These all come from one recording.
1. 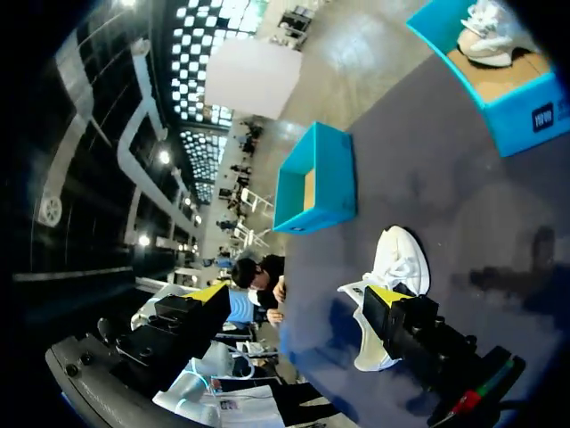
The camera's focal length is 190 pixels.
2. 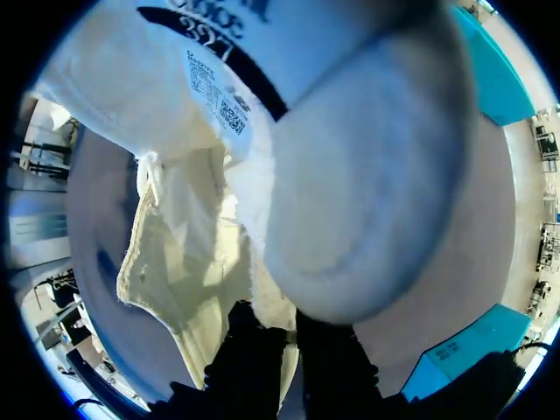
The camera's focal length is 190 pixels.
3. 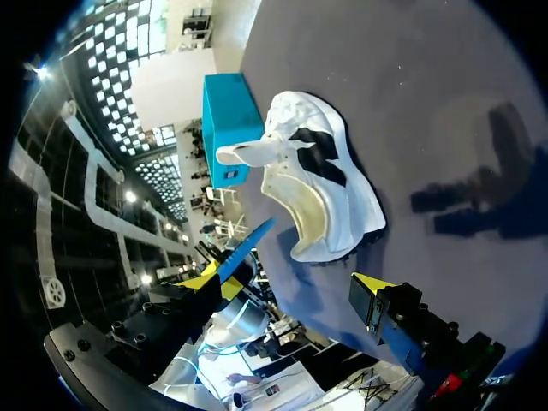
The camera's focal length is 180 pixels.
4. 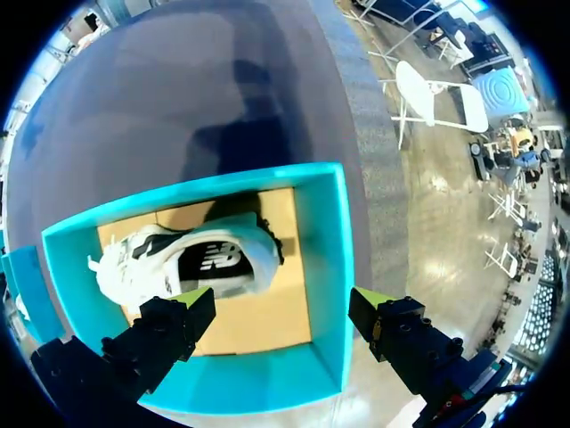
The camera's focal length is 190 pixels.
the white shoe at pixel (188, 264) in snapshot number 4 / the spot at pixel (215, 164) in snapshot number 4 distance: 0.14 m
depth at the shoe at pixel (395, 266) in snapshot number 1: 0.29 m
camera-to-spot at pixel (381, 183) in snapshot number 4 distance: 0.31 m
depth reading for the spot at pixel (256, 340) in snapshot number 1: 3.92 m
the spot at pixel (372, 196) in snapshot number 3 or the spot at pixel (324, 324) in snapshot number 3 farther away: The spot at pixel (324, 324) in snapshot number 3
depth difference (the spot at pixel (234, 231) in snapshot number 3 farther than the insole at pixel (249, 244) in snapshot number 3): 4.18 m
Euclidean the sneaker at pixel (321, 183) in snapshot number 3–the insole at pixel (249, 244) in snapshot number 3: 0.10 m
